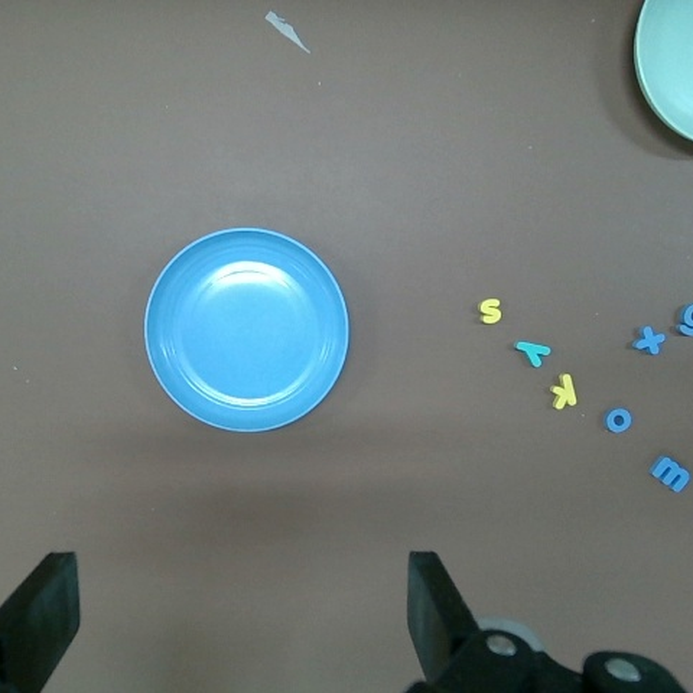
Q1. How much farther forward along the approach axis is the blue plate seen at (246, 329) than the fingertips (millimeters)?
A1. 402 mm.

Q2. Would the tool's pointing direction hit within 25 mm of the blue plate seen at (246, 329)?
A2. No.

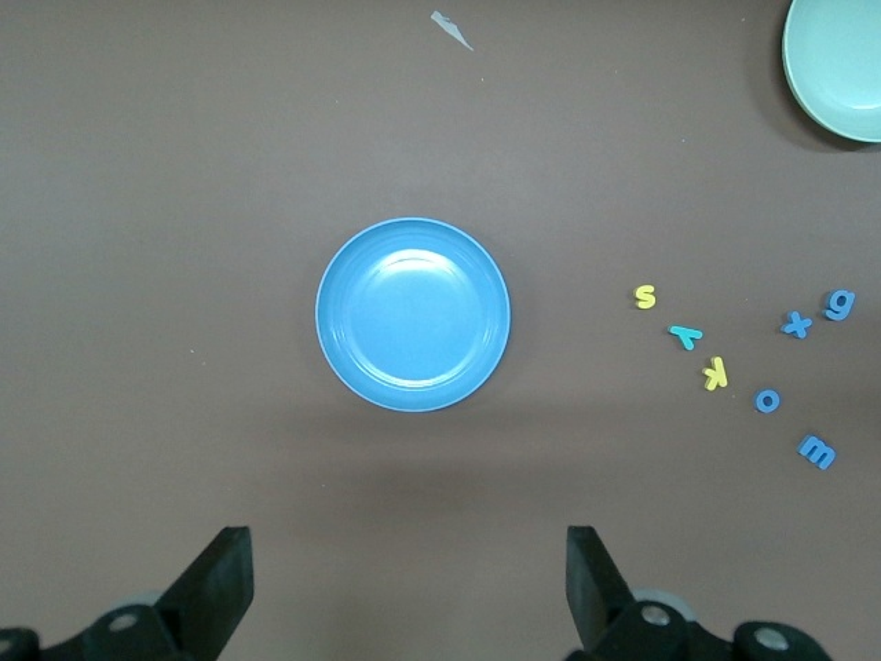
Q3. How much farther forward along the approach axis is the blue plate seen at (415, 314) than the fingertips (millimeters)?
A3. 402 mm.

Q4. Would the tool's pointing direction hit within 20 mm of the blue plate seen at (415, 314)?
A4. No.

